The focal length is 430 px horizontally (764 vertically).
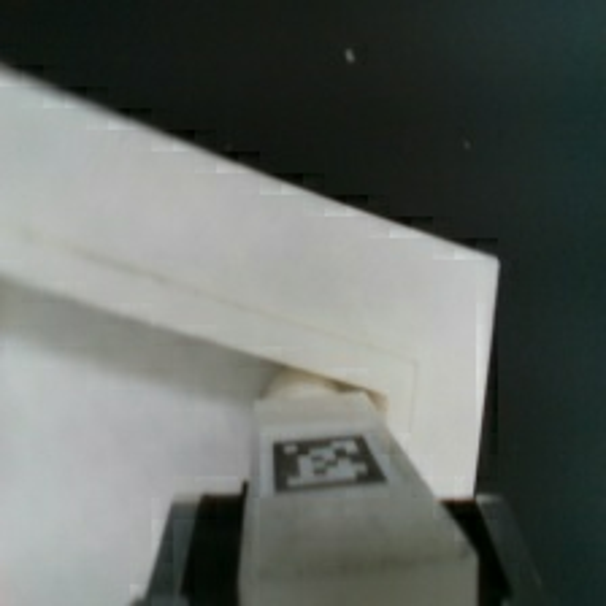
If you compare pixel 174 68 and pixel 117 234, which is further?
pixel 174 68

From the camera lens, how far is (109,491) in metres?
0.139

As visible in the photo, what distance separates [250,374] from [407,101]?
0.072 m

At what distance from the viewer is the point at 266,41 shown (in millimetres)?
135

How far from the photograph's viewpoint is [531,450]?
6.10 inches

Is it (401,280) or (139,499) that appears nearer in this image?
(401,280)

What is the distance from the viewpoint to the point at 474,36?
14.2 cm

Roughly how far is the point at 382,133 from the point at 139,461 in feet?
0.327

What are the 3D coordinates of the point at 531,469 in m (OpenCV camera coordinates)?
(0.081, 0.035, 0.155)

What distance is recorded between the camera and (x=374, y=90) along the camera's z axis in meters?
0.140

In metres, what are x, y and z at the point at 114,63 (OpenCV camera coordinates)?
(-0.059, -0.040, 0.131)

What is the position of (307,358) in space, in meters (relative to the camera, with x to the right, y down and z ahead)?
(0.000, 0.009, 0.118)

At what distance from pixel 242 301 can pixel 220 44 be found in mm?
50

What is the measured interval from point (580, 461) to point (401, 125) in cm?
9.6

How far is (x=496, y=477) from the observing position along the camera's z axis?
0.506ft

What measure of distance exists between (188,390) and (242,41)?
0.065 metres

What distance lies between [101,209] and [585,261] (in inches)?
6.19

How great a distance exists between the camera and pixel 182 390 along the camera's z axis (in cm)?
13.8

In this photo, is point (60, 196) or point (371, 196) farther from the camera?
point (371, 196)

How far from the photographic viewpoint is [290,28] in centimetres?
13.6

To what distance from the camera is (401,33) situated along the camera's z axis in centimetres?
14.0
